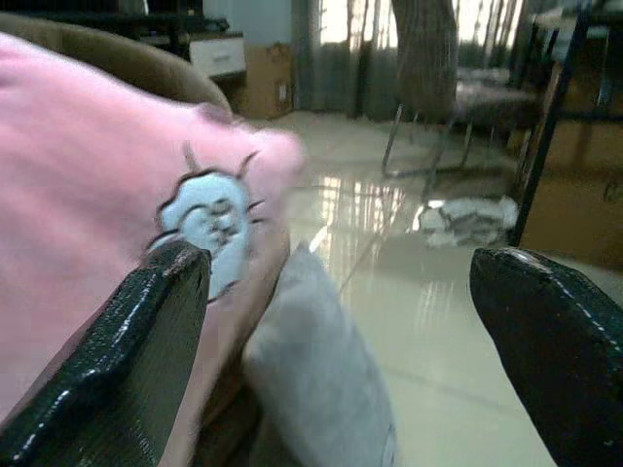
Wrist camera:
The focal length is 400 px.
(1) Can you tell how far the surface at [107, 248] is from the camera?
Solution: ~0.196 meters
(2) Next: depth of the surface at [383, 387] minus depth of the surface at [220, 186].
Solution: ~0.482 meters
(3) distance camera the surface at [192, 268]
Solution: ~0.083 meters
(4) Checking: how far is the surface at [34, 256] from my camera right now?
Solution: ~0.183 meters
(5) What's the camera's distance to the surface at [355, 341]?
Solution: ~0.620 meters
